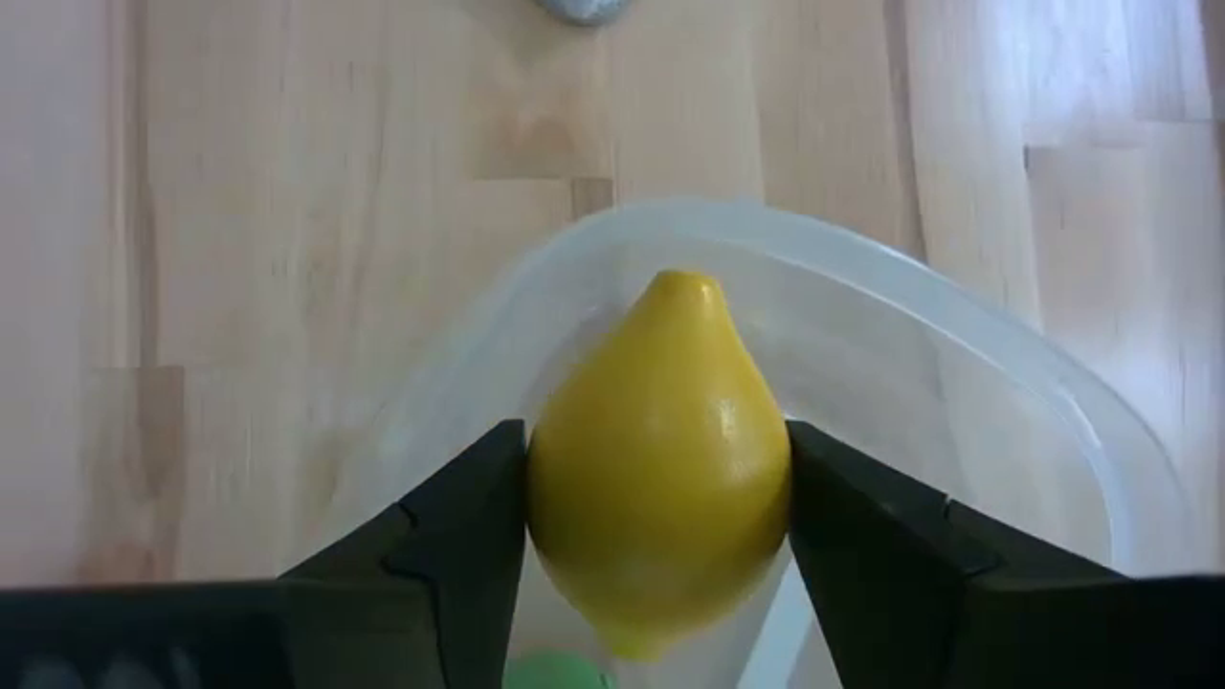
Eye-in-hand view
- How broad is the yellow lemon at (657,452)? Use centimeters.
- 4.0 cm
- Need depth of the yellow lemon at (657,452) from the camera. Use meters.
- 0.085 m
